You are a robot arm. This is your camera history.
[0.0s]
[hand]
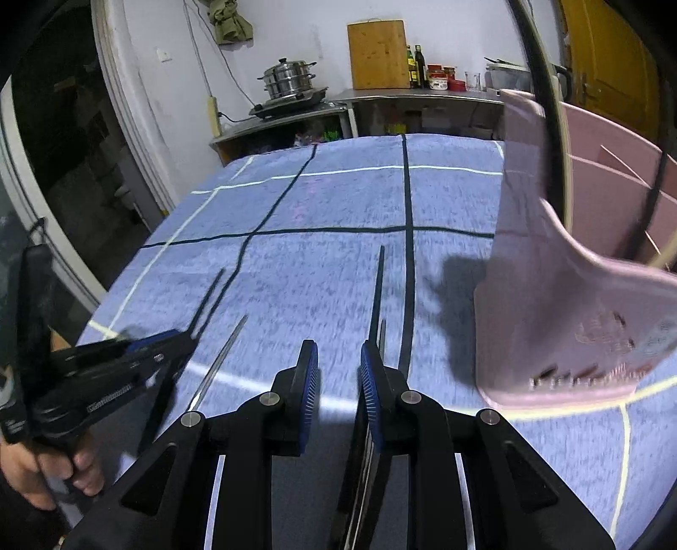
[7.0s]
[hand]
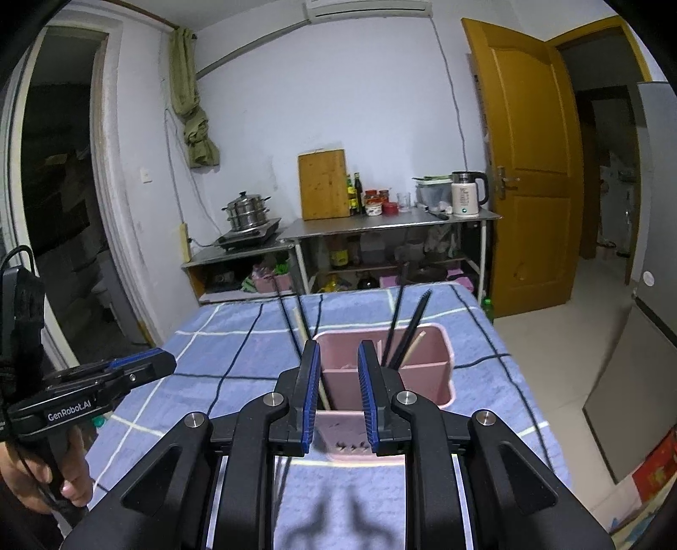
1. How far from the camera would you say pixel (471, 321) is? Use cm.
The camera depth at pixel (471, 321) is 46.9 centimeters.
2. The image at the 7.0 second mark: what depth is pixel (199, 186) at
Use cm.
The distance between the lens and pixel (199, 186) is 157.5 centimeters.
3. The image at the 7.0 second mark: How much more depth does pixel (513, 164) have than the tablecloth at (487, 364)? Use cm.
The distance from the camera to pixel (513, 164) exceeds that to the tablecloth at (487, 364) by 74.0 centimeters.
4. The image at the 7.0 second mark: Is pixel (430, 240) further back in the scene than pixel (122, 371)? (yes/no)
yes
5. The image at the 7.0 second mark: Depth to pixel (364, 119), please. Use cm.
The camera depth at pixel (364, 119) is 141.2 centimeters.
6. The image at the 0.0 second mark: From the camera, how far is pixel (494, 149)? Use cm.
The camera is separated from pixel (494, 149) by 33.3 centimeters.
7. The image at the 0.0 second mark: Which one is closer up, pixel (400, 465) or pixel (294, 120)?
The nearer to the camera, of pixel (400, 465) and pixel (294, 120), is pixel (400, 465).
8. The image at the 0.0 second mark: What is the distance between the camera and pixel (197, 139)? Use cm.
The camera sees pixel (197, 139) at a depth of 101.9 centimeters.
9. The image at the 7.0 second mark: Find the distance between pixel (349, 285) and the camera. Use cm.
The distance from the camera to pixel (349, 285) is 177.8 centimeters.
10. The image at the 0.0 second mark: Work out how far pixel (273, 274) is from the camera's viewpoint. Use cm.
Pixel (273, 274) has a depth from the camera of 22.6 centimeters.
